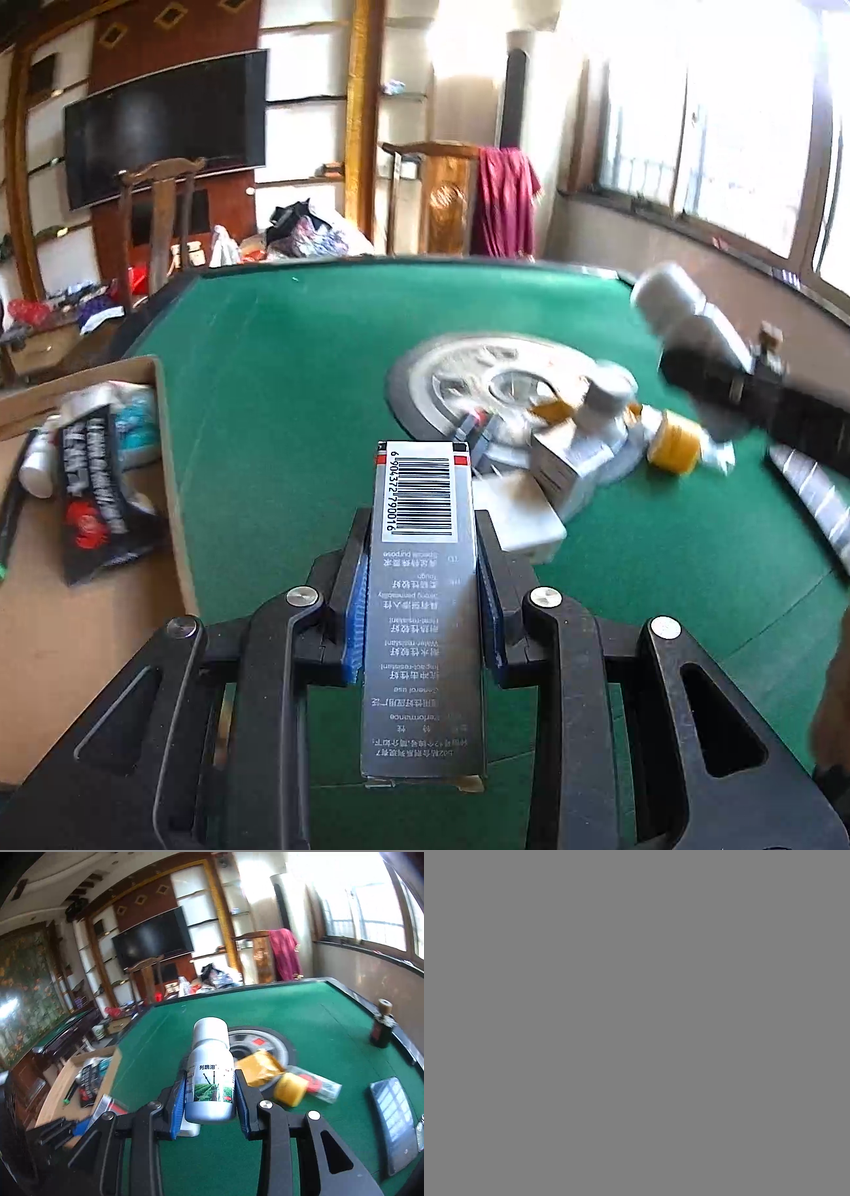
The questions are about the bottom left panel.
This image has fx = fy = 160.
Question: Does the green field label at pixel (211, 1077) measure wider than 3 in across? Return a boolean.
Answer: False

